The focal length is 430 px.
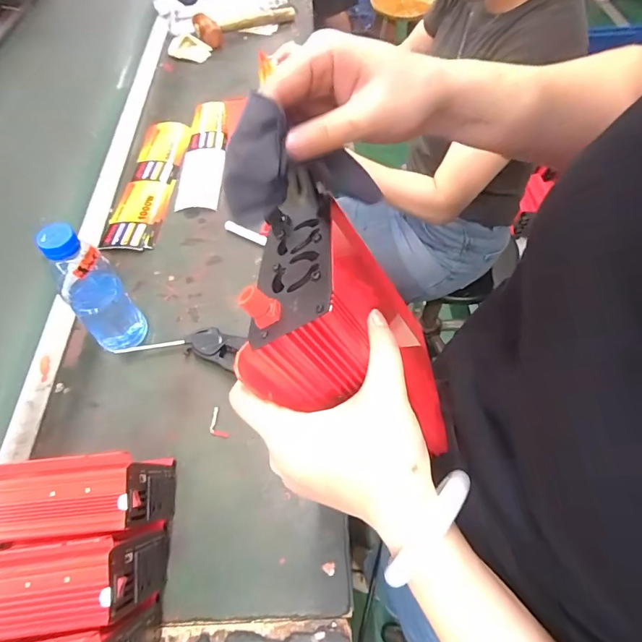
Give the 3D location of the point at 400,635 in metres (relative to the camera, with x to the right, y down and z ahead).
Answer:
(0.184, 0.727, 0.997)

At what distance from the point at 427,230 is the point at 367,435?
0.704 metres

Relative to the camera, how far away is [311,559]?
485mm

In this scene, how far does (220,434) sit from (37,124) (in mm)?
852

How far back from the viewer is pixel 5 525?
14.82 inches

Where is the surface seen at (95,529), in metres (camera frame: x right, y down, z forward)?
(-0.198, 0.183, 0.379)

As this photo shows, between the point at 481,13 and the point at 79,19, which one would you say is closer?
the point at 481,13

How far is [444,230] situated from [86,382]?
26.81 inches

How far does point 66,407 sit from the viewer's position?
0.579 meters

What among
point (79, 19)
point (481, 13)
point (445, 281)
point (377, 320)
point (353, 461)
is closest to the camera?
point (353, 461)

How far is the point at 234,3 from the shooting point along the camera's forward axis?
113.2 cm

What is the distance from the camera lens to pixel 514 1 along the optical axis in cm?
58.5

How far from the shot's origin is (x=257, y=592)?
0.468 m

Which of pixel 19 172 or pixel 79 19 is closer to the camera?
pixel 19 172

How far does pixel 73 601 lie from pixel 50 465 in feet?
0.393

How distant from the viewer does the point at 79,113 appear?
99.9 centimetres

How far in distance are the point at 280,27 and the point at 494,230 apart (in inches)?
30.72

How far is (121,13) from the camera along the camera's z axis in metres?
1.094

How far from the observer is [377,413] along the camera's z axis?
0.246 m

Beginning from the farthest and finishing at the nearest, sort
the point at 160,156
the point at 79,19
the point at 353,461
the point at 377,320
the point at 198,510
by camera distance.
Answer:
the point at 79,19, the point at 160,156, the point at 198,510, the point at 377,320, the point at 353,461

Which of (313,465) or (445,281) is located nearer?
(313,465)

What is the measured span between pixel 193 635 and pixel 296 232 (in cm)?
42.8

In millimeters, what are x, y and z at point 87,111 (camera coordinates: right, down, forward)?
(-545, -489, 1010)
